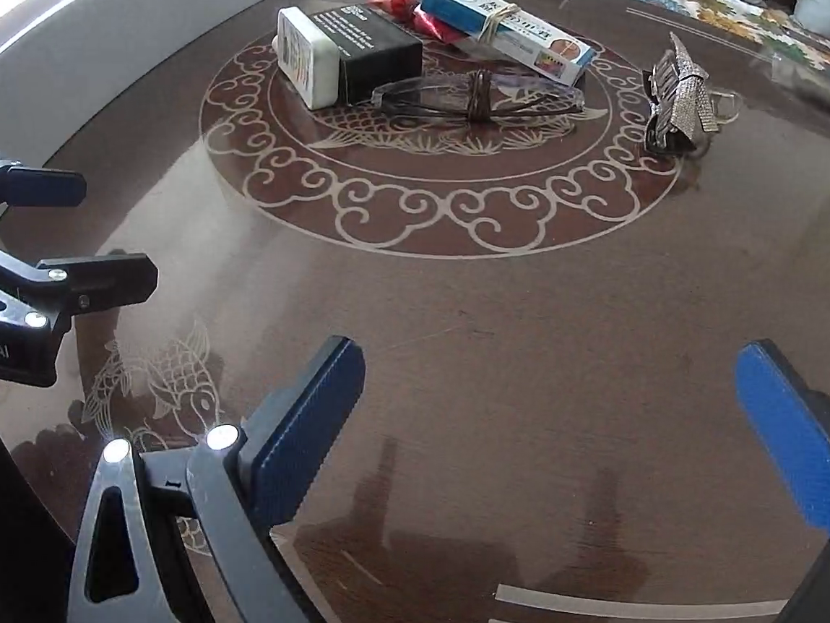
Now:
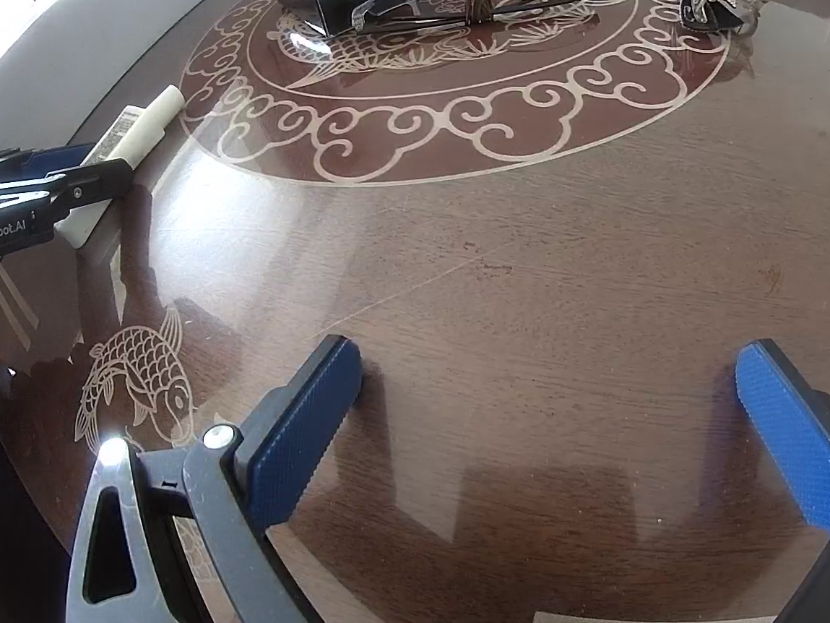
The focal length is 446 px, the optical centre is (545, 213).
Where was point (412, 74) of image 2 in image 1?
[420, 159]
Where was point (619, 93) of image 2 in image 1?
[586, 205]
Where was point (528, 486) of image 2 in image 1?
[497, 490]
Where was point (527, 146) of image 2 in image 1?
[511, 240]
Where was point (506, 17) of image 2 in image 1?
[501, 120]
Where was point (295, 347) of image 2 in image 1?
hidden
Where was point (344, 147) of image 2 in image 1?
[361, 215]
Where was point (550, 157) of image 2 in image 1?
[528, 252]
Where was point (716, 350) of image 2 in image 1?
[638, 408]
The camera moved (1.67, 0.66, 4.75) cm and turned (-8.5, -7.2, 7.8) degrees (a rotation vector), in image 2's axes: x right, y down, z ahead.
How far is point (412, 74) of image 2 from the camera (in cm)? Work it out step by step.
Same point in image 1: (420, 159)
Lens distortion: too large to triangulate
Depth by eye ≈ 19.4 cm
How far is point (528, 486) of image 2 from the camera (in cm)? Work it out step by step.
Same point in image 1: (497, 490)
Lens distortion: too large to triangulate
Depth by eye ≈ 9.5 cm
